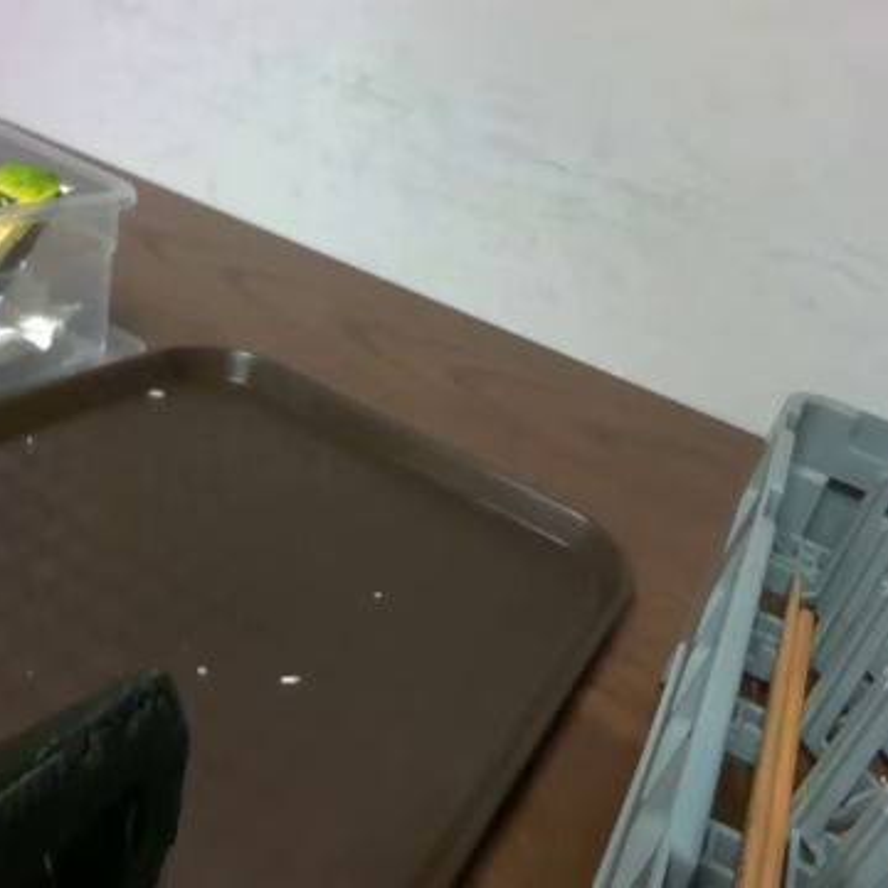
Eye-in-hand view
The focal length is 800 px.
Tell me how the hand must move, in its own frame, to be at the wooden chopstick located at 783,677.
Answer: right by 9.6 cm, down by 17.4 cm, forward by 21.1 cm
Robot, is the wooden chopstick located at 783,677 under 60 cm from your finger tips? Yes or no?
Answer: yes
